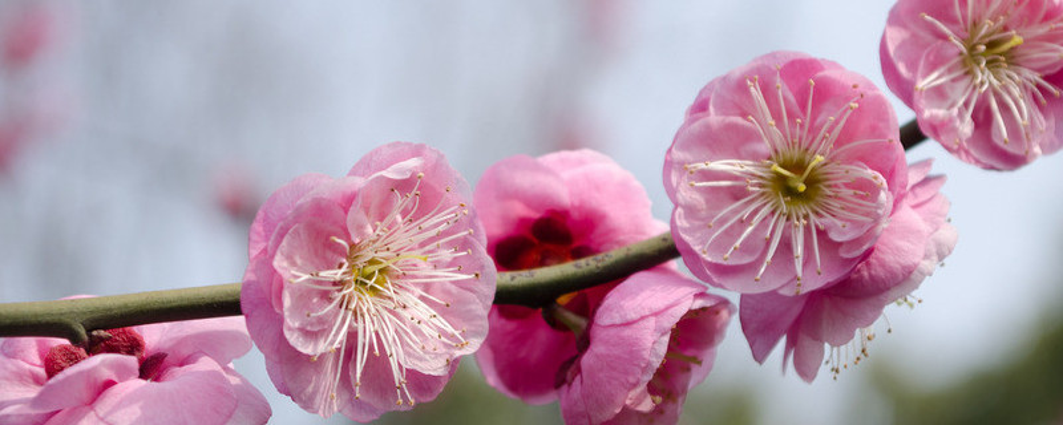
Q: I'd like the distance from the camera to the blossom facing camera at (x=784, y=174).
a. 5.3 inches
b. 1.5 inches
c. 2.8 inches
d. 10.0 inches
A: a
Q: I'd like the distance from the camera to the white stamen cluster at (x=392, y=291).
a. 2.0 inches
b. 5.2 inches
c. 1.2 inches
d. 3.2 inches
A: b
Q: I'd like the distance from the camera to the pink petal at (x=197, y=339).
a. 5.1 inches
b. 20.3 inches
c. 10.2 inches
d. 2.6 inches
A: a
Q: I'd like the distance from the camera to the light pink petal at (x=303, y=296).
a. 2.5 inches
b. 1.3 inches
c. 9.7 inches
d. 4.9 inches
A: d
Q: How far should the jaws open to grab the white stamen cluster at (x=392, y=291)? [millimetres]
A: 19 millimetres.
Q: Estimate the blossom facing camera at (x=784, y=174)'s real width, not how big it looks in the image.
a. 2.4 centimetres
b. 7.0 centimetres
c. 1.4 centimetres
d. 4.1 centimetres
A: a
